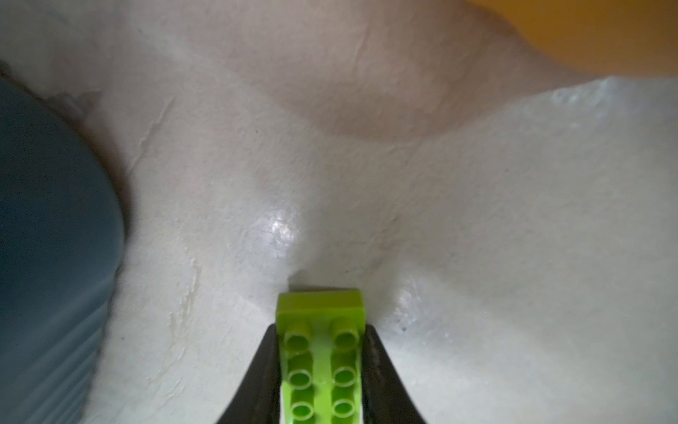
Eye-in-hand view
State the lateral offset of the lime green brick at (320, 352) with respect to the gripper tips.
-> left by 0.3 cm
How much distance separates the camera from the lime green brick at (320, 352)?
[A] 16.0 cm
[B] 8.3 cm
-> B
